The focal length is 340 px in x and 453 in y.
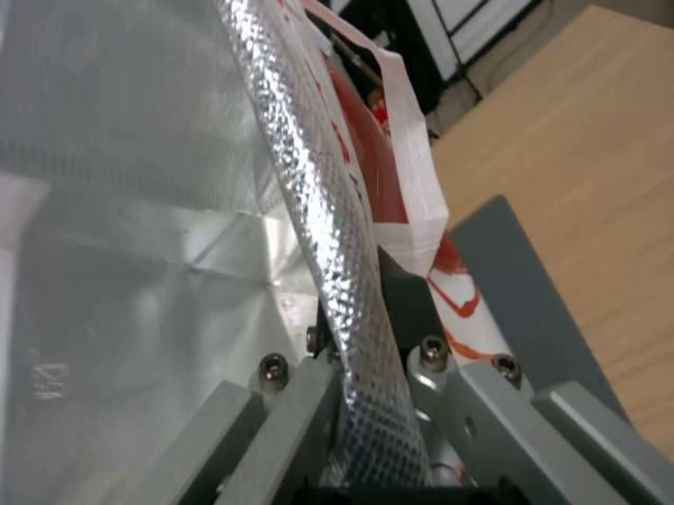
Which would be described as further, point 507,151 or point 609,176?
point 507,151

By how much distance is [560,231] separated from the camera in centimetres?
37.6

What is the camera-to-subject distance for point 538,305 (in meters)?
0.347

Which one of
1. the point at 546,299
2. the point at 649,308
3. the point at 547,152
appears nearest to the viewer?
the point at 649,308

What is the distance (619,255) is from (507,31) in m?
2.565

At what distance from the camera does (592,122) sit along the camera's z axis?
1.396ft

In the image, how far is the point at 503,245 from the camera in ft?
1.391

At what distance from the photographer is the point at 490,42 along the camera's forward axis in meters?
2.408

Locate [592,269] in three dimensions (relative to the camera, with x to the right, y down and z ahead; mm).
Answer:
(247, 9, 327)

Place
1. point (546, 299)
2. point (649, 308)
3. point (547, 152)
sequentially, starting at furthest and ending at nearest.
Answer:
1. point (547, 152)
2. point (546, 299)
3. point (649, 308)

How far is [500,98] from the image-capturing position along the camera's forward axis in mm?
610

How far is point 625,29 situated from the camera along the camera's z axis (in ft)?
1.555

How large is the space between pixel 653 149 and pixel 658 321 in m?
0.162

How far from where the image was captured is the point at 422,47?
2.375 m

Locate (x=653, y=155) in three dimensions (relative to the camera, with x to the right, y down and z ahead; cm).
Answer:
(32.3, -7.9, 34.5)

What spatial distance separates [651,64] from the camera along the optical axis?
40.9 centimetres

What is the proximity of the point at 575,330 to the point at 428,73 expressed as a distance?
242.9 cm

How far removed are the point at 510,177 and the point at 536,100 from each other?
0.437 ft

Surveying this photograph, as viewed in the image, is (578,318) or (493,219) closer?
(578,318)

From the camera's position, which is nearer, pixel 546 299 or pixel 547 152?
pixel 546 299

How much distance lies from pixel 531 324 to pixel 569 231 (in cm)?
9.5

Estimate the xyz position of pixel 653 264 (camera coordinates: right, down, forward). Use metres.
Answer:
(0.273, 0.004, 0.291)

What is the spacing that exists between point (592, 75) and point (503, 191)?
0.176 metres
